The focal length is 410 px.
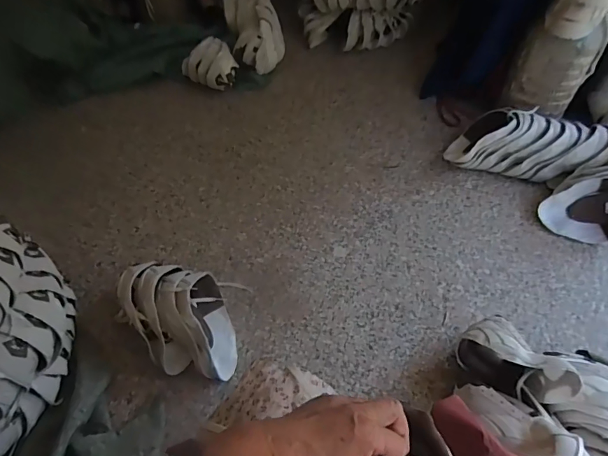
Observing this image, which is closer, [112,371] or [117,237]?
[112,371]

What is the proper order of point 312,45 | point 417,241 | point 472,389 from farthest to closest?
point 312,45
point 417,241
point 472,389

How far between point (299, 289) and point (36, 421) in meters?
0.596

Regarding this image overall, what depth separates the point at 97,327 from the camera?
90.1 centimetres

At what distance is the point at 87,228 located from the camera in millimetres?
1074

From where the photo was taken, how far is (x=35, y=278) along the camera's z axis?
2.384 feet

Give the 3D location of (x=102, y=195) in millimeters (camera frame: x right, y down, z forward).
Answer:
(-581, -94, 1133)

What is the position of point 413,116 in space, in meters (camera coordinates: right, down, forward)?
(0.360, -0.370, 1.383)

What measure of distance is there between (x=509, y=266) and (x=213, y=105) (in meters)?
1.036

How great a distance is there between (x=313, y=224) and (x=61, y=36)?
1.225 metres

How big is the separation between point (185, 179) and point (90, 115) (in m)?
0.496

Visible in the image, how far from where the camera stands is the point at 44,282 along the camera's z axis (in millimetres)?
744

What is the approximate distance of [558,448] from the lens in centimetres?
61.7

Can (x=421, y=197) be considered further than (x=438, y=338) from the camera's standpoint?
Yes

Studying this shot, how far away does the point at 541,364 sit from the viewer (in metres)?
0.704

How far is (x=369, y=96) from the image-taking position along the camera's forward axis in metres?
1.454

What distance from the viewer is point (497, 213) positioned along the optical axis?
3.653 ft

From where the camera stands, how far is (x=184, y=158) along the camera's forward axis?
49.19 inches

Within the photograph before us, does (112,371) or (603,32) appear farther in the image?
(603,32)

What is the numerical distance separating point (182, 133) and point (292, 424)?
46.07 inches

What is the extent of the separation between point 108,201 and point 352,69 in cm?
99.3

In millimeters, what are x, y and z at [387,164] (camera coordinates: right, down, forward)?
(242, -189, 1223)

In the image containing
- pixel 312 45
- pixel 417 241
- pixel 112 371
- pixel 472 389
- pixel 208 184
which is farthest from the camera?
pixel 312 45
